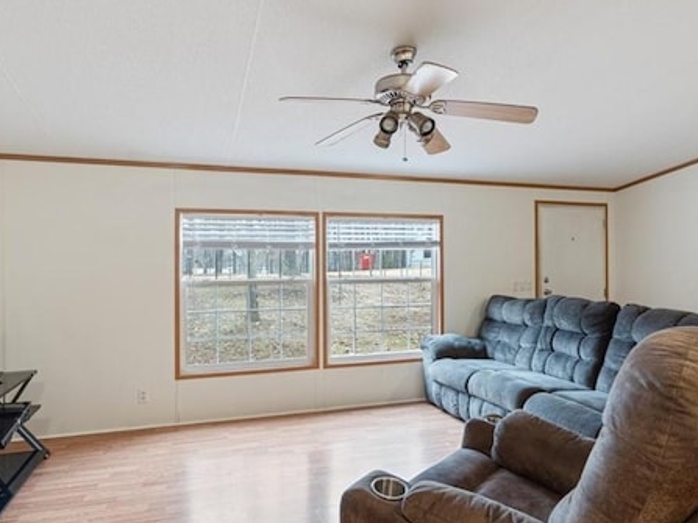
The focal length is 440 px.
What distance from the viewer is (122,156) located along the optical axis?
3656mm

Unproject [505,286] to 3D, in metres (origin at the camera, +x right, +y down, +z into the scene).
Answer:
(1.72, 0.28, 5.00)

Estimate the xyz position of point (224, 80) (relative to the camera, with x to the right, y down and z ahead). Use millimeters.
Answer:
(-720, -1034, 2556)

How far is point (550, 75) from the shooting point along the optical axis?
274 centimetres

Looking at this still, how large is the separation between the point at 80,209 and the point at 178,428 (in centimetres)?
202

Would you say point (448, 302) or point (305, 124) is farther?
point (448, 302)

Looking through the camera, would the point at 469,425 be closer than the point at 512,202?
Yes

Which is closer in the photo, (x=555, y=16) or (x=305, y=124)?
(x=555, y=16)

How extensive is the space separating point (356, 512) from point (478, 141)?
10.3 feet

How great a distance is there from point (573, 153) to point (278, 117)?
2.76 m

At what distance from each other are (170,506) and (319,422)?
1631 millimetres

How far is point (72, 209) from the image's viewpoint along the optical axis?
3601 millimetres

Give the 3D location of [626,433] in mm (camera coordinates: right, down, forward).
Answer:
(655, 408, 1067)

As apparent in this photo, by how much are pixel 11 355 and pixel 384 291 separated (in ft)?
10.9

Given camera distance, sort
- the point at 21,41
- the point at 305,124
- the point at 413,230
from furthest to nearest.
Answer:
the point at 413,230 → the point at 305,124 → the point at 21,41

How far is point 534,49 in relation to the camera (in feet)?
8.01

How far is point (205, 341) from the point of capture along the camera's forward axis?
13.1ft

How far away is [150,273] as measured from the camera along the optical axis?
3.79 metres

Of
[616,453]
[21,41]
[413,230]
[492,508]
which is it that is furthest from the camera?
[413,230]

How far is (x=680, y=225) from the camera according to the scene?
4.74 meters

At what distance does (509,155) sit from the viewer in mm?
4125

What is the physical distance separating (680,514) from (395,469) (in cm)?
218

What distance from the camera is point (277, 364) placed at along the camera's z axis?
13.7ft
